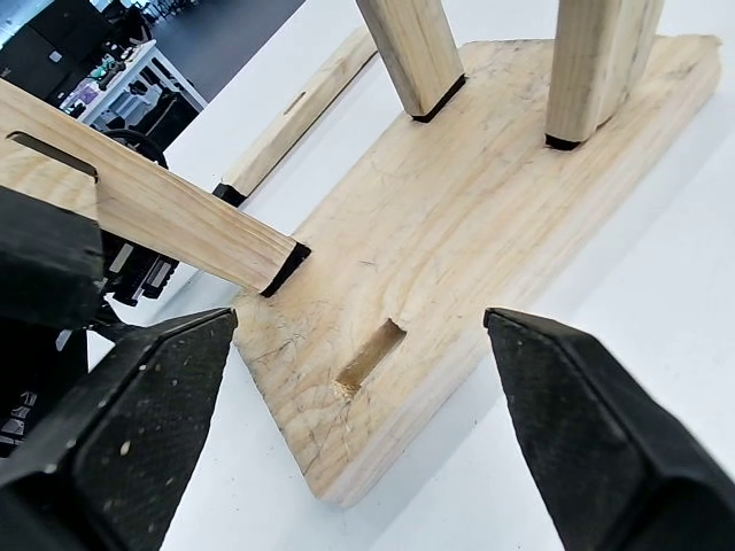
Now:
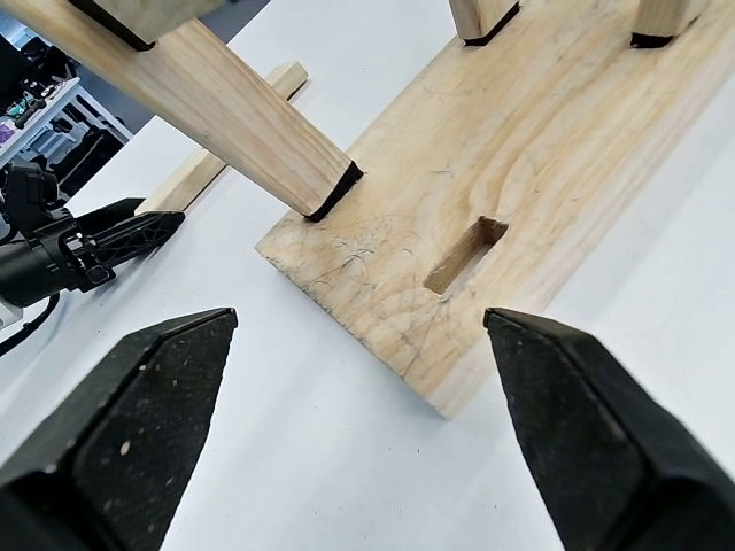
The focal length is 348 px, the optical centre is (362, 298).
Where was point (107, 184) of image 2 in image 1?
[188, 149]
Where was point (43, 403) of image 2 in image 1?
hidden
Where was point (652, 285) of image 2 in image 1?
out of view
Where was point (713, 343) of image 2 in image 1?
out of view
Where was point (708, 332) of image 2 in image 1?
out of view
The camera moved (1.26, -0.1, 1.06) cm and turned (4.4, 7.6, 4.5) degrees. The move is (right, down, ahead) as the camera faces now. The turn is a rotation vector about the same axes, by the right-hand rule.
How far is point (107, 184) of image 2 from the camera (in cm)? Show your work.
Match in image 1: (188, 149)
Lens distortion: small
Corrected for the turn = (188, 149) rotated by (-4.4, -7.6, -4.5) degrees = (121, 186)
Shift in x = 121 - 107 = 14 px
Pixels from centre = 121 - 362 = -241 px
Depth = (focal length · move right - pixels from centre · move ahead) / shift = (348 · 1.26 - (-241) · 1.06) / 14 = (438.48 - (-255.46)) / 14 = 693.94 / 14 = 49.6 cm
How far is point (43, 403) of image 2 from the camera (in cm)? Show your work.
Match in image 1: hidden, so can't triangulate
Depth ≈ 26.3 cm
